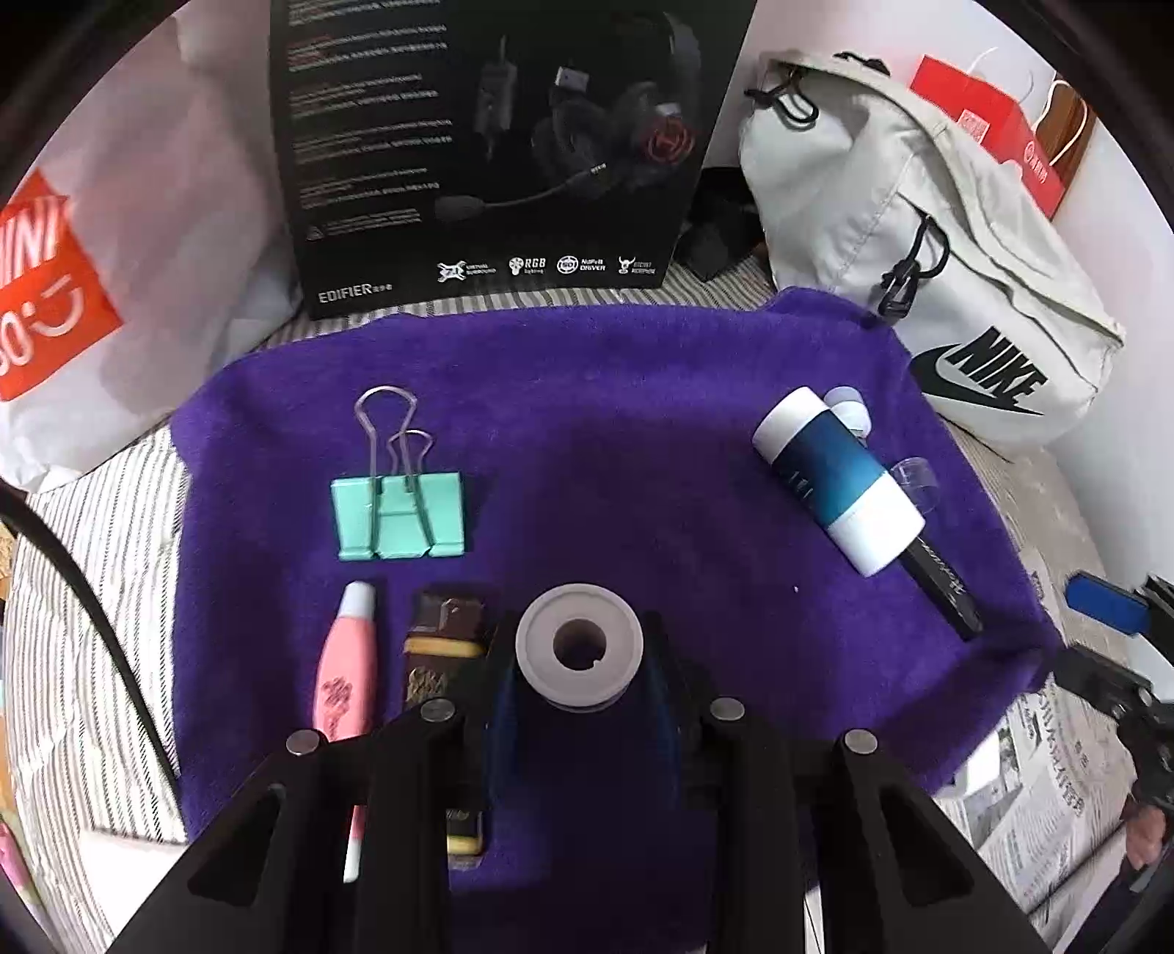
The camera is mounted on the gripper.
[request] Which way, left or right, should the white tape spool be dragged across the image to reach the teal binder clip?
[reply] left
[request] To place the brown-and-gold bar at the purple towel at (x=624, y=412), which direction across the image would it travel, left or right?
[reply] right
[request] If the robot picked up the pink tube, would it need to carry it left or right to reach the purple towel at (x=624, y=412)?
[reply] right
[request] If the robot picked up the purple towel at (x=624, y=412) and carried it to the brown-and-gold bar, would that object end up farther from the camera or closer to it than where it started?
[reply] closer
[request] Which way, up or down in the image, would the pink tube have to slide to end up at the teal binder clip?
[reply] up
